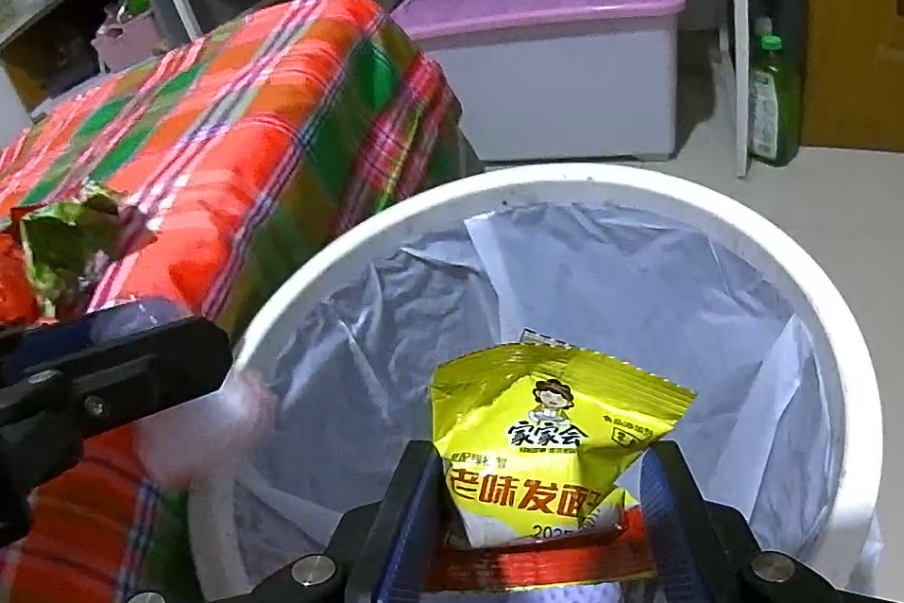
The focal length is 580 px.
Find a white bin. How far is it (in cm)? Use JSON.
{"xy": [844, 332], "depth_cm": 17.2}
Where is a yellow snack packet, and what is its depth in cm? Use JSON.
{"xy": [552, 450], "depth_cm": 10.8}
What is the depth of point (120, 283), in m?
0.19
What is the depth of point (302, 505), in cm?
22.5
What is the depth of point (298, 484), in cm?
23.2
